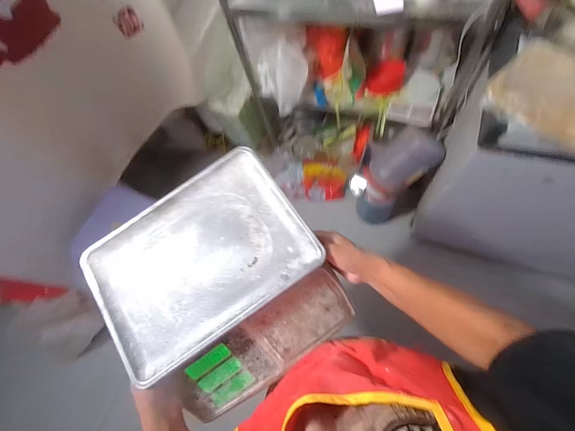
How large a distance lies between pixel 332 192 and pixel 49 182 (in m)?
1.37

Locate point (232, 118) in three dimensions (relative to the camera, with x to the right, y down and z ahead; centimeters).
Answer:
(-23.8, -42.0, 121.3)

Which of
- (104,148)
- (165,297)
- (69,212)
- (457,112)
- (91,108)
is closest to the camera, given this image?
(165,297)

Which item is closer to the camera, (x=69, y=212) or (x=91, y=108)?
(x=91, y=108)

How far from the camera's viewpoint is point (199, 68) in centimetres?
110.4

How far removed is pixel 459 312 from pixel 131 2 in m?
1.22

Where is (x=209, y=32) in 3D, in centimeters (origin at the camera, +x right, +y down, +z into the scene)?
(-29.7, -69.7, 106.3)

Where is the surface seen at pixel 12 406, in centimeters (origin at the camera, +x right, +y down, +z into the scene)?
(-110.6, 76.7, 114.3)

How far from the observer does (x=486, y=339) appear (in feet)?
1.09

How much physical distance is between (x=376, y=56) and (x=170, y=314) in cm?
108.3

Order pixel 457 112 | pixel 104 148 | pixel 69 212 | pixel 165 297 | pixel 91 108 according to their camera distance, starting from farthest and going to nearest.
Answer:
pixel 69 212 → pixel 104 148 → pixel 91 108 → pixel 457 112 → pixel 165 297

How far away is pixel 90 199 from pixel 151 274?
124.0 cm

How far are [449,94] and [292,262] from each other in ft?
2.78

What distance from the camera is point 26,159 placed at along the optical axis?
1.22 meters

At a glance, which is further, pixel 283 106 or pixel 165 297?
pixel 283 106

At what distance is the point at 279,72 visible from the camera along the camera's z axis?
1.01 metres

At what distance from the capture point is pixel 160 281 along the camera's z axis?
1.506 feet

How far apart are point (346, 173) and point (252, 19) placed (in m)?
0.72

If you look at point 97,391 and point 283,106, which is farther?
point 97,391

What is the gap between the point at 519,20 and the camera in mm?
636

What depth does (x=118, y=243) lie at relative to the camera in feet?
1.56

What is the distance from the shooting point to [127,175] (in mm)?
1421

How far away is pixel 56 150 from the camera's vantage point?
1162 millimetres
